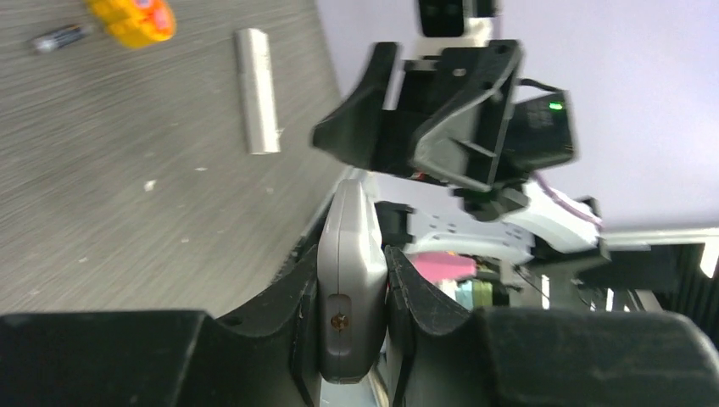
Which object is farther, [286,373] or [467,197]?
[467,197]

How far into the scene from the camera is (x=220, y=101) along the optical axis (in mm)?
417

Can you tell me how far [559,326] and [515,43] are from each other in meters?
0.24

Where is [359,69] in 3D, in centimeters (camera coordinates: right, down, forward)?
(-0.1, -27.5, 74.9)

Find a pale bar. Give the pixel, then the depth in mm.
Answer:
(256, 89), 450 mm

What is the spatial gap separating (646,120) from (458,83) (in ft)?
2.12

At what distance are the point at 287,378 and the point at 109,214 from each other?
286mm

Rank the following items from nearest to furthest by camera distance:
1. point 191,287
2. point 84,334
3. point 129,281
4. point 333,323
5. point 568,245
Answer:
point 84,334 < point 333,323 < point 129,281 < point 191,287 < point 568,245

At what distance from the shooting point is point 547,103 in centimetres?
29.9

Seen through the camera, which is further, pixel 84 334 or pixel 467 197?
pixel 467 197

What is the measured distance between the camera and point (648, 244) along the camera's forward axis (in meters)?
0.87

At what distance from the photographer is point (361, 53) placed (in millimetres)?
734

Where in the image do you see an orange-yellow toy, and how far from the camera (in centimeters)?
(131, 19), 28.5 centimeters

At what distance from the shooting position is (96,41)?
0.29 metres

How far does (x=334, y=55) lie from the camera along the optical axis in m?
0.74

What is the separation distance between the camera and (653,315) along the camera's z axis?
3.4 centimetres

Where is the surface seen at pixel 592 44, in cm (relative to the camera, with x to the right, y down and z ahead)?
(41.4, -28.4, 64.5)

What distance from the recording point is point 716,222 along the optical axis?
76.2cm

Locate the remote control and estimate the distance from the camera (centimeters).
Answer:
[348,281], 10.3 centimeters

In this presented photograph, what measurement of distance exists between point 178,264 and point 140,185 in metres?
0.08
